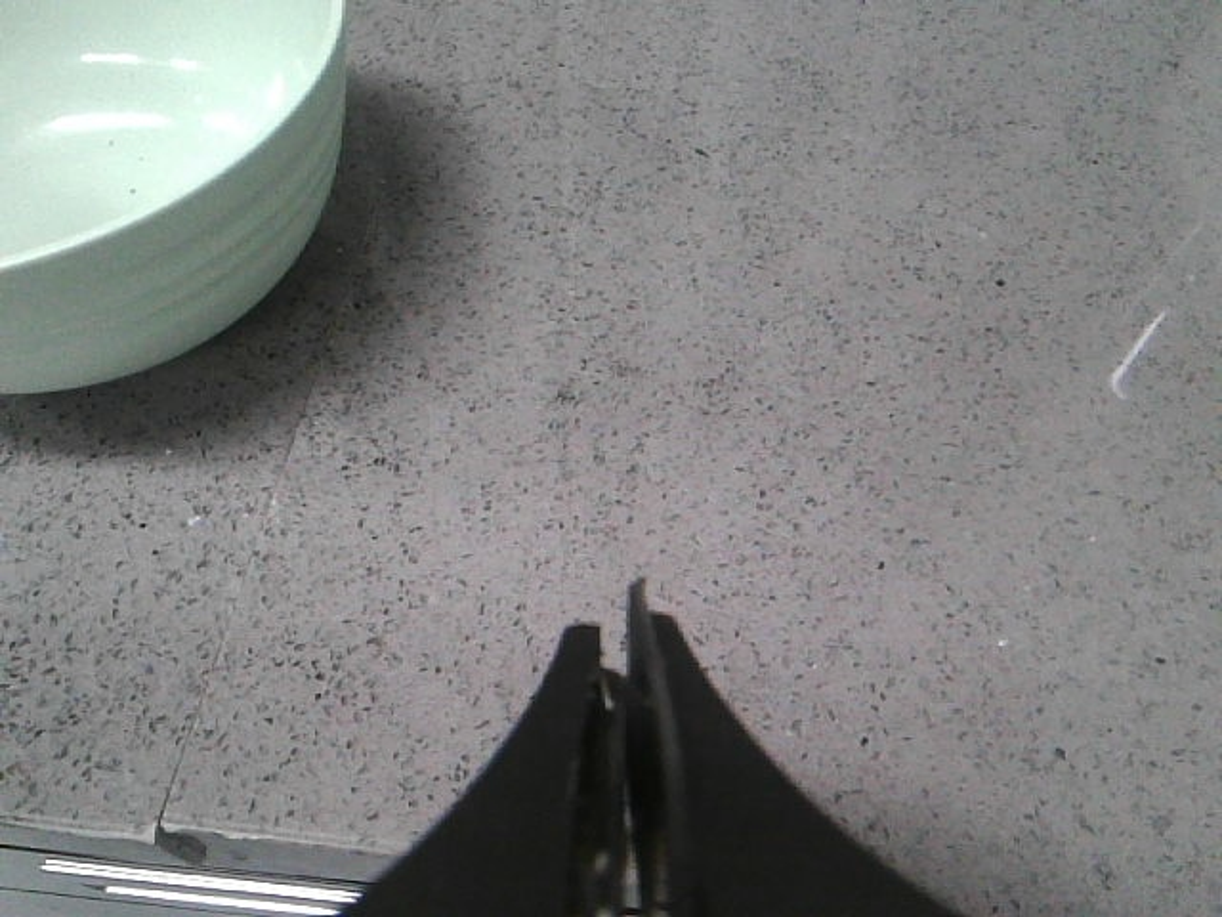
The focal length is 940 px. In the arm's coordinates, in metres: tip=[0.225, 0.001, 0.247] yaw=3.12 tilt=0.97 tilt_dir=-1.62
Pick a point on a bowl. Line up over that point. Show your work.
Bowl: pixel (172, 128)
Where the gripper would land: (610, 895)
Offset right in the image ≈ -0.158 m
Offset up in the image ≈ 0.257 m
Image right, in the arm's axes = (cos(yaw), sin(yaw)) = (cos(3.12), sin(3.12)) = (-1.000, 0.022)
Image up, in the arm's axes = (-sin(yaw), cos(yaw)) = (-0.022, -1.000)
Move = offset right × image right + offset up × image up = -0.158 × (-1.000, 0.022) + 0.257 × (-0.022, -1.000) = (0.152, -0.260) m
Goal = tip + move = (0.225, 0.001) + (0.152, -0.260) = (0.377, -0.259) m
Length of the move = √(0.152² + (-0.260)²) = 0.301 m
Lined up to begin with (within 0.02 m)? 0.301 ≥ 0.02, so no
